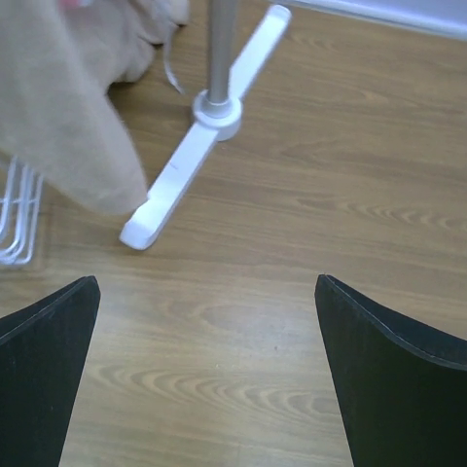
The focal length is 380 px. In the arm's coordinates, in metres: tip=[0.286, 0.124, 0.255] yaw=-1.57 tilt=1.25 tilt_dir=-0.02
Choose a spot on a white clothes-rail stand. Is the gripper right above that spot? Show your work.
White clothes-rail stand: at (216, 107)
Going straight down, the gripper lands at: (198, 347)
Offset right in the picture ≈ 0.016 m
Offset up in the picture ≈ 0.247 m
Picture right, in the arm's axes = (cos(yaw), sin(yaw)) = (cos(-1.57), sin(-1.57)) = (0.001, -1.000)
Picture up, in the arm's axes = (-sin(yaw), cos(yaw)) = (1.000, 0.001)
Move = offset right × picture right + offset up × picture up = 0.016 × (0.001, -1.000) + 0.247 × (1.000, 0.001) = (0.247, -0.016) m
Goal = tip + move = (0.286, 0.124) + (0.247, -0.016) = (0.533, 0.108) m
Length of the move = √(0.247² + (-0.016)²) = 0.248 m
Lined up (within 0.02 m)? 0.248 ≥ 0.02, so no
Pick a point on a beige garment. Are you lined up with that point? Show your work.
Beige garment: at (39, 62)
Going straight down, the gripper lands at: (198, 347)
Offset right in the picture ≈ -0.073 m
Offset up in the picture ≈ 0.094 m
Picture right, in the arm's axes = (cos(yaw), sin(yaw)) = (cos(-1.57), sin(-1.57)) = (0.001, -1.000)
Picture up, in the arm's axes = (-sin(yaw), cos(yaw)) = (1.000, 0.001)
Move = offset right × picture right + offset up × picture up = -0.073 × (0.001, -1.000) + 0.094 × (1.000, 0.001) = (0.094, 0.073) m
Goal = tip + move = (0.286, 0.124) + (0.094, 0.073) = (0.380, 0.197) m
Length of the move = √(0.094² + 0.073²) = 0.119 m
Lined up (within 0.02 m)? 0.119 ≥ 0.02, so no
